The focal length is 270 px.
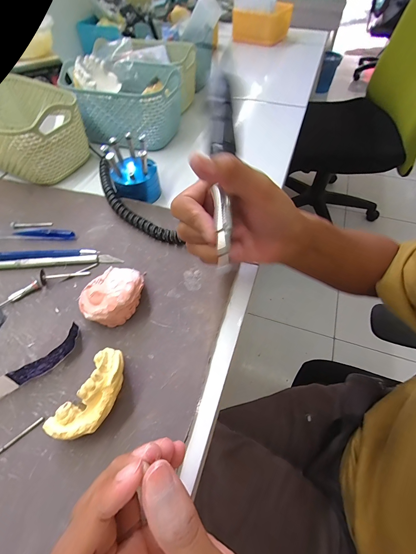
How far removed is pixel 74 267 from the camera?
0.29 metres

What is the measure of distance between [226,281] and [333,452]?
1.037ft

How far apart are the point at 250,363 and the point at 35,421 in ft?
2.81

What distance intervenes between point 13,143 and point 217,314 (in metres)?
0.32

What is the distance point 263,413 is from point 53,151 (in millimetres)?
509

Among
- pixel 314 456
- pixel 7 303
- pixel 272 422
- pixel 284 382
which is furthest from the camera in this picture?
pixel 284 382

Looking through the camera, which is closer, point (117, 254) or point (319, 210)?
point (117, 254)

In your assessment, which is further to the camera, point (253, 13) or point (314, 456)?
point (253, 13)

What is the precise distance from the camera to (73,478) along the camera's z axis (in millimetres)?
184

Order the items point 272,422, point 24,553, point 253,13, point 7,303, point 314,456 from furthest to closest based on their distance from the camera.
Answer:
point 253,13
point 272,422
point 314,456
point 7,303
point 24,553

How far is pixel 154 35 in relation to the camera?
53.6 cm

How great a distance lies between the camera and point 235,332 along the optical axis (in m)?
0.25

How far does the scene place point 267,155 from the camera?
69.7 cm

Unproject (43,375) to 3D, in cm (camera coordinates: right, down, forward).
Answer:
(-13.9, 8.4, 22.6)

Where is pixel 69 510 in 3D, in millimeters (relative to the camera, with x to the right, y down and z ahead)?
(-91, 153, 174)

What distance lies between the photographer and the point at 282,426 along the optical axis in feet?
1.42

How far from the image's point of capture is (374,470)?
30.9cm

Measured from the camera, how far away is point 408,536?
0.800 feet

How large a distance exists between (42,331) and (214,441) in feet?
0.83

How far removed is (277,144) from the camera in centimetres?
64.4

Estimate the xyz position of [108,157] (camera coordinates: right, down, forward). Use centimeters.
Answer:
(-11.3, -13.7, 30.2)

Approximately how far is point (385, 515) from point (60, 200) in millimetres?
523

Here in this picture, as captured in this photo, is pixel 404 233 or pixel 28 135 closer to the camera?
pixel 28 135
